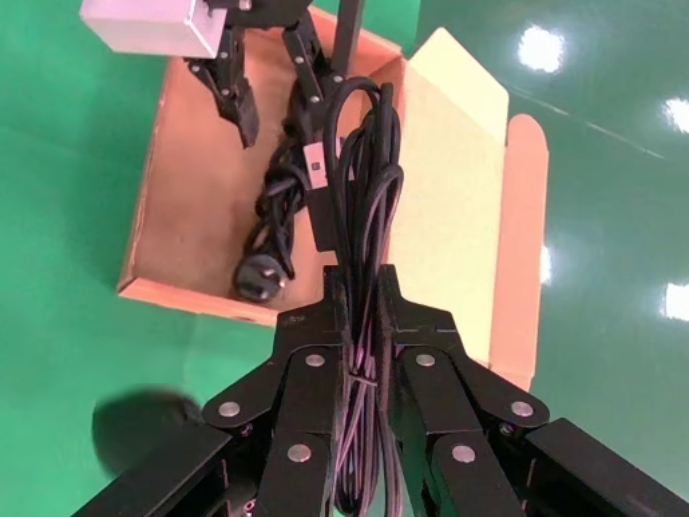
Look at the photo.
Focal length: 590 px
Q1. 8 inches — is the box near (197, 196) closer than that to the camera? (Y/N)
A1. N

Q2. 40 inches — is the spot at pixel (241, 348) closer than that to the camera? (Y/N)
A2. Y

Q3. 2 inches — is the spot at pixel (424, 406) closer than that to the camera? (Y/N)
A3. N

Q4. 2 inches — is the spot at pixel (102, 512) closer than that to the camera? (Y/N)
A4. N

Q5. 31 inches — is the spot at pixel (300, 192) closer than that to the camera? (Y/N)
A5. Y

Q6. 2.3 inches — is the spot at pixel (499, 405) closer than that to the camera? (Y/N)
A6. N

